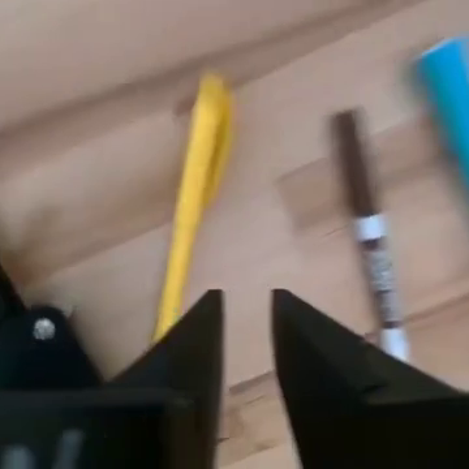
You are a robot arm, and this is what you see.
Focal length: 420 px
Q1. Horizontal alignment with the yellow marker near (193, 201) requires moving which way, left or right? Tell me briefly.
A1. Left.

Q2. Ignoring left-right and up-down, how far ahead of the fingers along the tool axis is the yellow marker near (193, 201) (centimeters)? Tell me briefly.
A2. 7.7cm forward.

